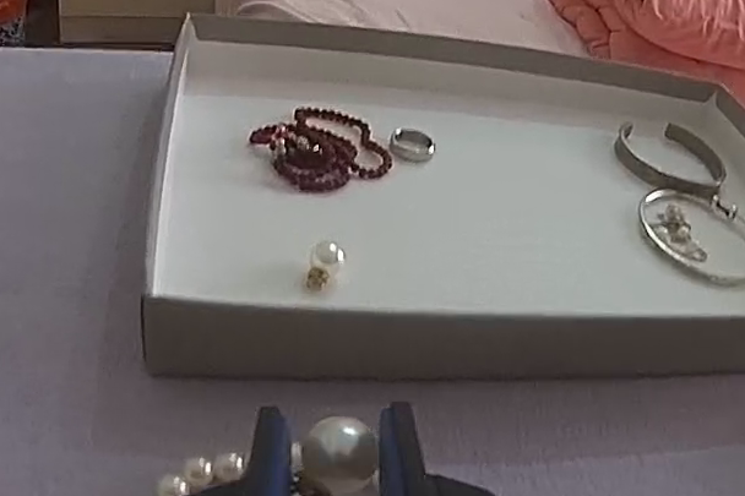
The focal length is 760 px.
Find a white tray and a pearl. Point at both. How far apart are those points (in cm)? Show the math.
White tray: at (498, 256), depth ≈ 30.6 cm
Pearl: at (341, 450), depth ≈ 12.2 cm
Difference across the image ≈ 7.2 cm
Depth difference = 30.6 − 12.2 = 18.4 cm
Total distance = √(difference across the image² + depth difference²) = √(7.2² + 18.4²) = 19.8 cm
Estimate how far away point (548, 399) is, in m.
0.252
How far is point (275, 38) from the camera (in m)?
0.380
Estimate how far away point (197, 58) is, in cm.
37.5
